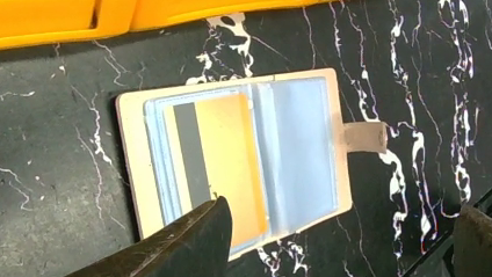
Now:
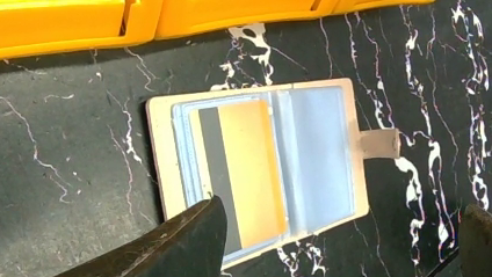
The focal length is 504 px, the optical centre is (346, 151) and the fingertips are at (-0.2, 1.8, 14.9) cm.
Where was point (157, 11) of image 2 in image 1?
[132, 0]
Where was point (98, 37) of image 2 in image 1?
[66, 30]
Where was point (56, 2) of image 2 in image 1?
out of view
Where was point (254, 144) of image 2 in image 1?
[233, 140]
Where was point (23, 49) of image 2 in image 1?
out of view
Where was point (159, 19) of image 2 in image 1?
[135, 9]
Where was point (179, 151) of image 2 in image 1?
[152, 150]
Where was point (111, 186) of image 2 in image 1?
[79, 190]
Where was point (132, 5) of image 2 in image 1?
out of view
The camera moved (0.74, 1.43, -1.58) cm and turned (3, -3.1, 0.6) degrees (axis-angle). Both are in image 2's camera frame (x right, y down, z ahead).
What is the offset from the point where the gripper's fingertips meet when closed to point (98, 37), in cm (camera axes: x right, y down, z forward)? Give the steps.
Match in image 1: (66, 30)
Lens distortion: small
With the camera's turn undone = (66, 30) rotated by (-3, 3.1, -0.6) degrees = (102, 63)
Parallax in y = 63 − 37 = 26 px
Pixels from centre = 63 − 151 = -88 px
Depth = (focal length × move down − pixels from centre × move ahead) / parallax = (504 × 1.43 − (-88) × (-1.58)) / 26 = (720.72 − 139.04) / 26 = 581.68 / 26 = 22.4 cm
Right of the camera ≈ -11.2 cm
Down from the camera ≈ -5.1 cm
From the fingertips = (right, down, depth) − fingertips = (-11.2, -5.1, 22.4) − (-0.2, 1.8, 14.9) = (-11.0, -6.9, 7.5) cm
Between the fingers? no
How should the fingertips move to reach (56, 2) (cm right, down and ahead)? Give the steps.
Match in image 1: out of view, so can't triangulate
Estimated depth ≈ 18.9 cm
Right of the camera = (x − centre x) × depth / focal length = (56 − 346) × 18.9 / 504 = -10.9 cm
Down from the camera = (y − centre y) × depth / focal length = (2 − 151) × 18.9 / 504 = -5.6 cm
From the fingertips = (right, down, depth) − fingertips = (-10.9, -5.6, 18.9) − (-0.2, 1.8, 14.9) = (-10.7, -7.4, 4.0) cm
Between the fingers? no
